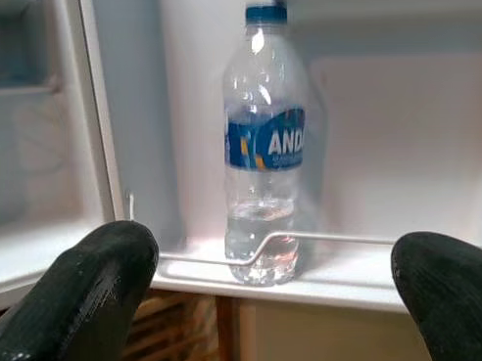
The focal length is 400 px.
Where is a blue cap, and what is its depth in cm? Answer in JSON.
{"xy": [258, 14], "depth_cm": 27.5}
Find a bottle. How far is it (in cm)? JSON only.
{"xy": [265, 85], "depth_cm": 30.0}
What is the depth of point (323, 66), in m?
0.30
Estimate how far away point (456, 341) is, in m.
0.07
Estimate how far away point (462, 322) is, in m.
0.07
